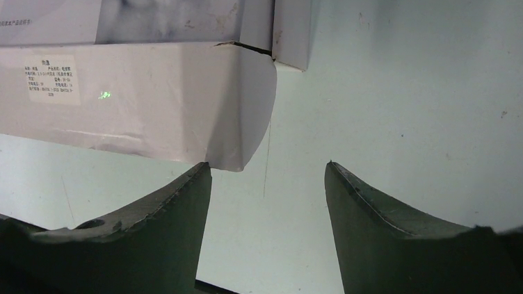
My fingers vs the box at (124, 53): how far apart, left to right? (Unit: millimetres)
left 74 millimetres
Measured only along the gripper's pointing direction, how far away from the fingertips is the box? (Unit: millimetres)
48 millimetres
